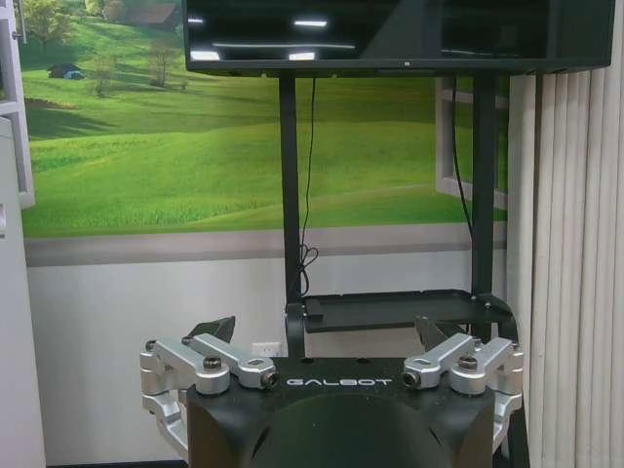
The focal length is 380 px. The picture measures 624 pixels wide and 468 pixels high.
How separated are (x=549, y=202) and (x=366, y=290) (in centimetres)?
54.3

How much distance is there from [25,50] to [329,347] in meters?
1.20

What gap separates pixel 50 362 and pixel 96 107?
2.515ft

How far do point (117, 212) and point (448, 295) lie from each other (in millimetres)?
973

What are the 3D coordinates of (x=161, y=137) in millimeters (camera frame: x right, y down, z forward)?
(-416, -282, 1080)

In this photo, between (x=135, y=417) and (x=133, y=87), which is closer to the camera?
(x=133, y=87)

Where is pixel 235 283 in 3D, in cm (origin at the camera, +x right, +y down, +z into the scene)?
(-21.4, 13.6, 113.1)

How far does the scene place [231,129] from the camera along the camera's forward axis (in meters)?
1.08

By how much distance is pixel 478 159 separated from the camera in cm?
100.4

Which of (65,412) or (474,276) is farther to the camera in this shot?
(65,412)

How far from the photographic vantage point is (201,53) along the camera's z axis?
80.7cm

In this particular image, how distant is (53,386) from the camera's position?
114.8 centimetres

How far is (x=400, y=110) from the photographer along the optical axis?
3.573 feet

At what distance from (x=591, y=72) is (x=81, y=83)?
4.444 feet

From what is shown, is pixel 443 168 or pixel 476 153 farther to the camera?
pixel 443 168

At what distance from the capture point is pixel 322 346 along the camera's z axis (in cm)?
116.2

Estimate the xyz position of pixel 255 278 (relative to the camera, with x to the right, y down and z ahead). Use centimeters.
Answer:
(-15.3, 12.2, 113.1)

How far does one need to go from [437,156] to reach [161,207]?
2.664 feet

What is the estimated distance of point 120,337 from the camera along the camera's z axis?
1.14 meters

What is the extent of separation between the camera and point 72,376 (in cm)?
114.7

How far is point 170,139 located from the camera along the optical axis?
1081 millimetres
